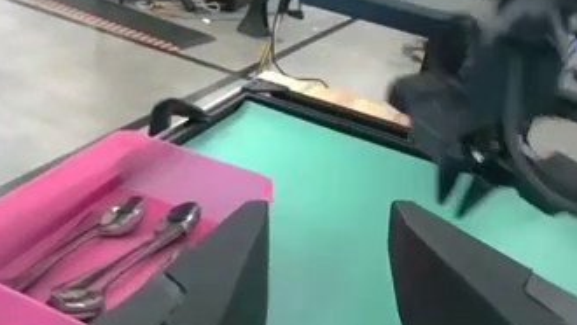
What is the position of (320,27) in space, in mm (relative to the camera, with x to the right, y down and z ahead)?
(273, -1152, 4748)

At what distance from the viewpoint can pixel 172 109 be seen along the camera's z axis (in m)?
0.787

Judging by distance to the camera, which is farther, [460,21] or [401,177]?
[460,21]

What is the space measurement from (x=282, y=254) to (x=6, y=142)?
220.6 cm

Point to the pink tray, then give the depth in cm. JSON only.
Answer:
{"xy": [93, 243], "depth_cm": 54.1}

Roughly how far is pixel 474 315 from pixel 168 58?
146.31 inches

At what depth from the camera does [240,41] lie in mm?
4185

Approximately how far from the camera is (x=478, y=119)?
1.360 ft

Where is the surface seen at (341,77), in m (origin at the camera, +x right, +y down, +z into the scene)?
(0.345, -0.554, 3.664)

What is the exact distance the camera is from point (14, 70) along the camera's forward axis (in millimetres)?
3074

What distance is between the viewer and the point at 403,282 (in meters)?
0.097

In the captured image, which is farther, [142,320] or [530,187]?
[530,187]

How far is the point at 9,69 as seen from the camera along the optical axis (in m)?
3.083

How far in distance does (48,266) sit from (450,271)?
0.489 m

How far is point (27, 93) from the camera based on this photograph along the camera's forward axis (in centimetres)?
284.4

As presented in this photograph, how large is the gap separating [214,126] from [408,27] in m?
0.577

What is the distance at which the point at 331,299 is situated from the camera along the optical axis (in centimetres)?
54.0

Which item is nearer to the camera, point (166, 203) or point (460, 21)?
point (166, 203)
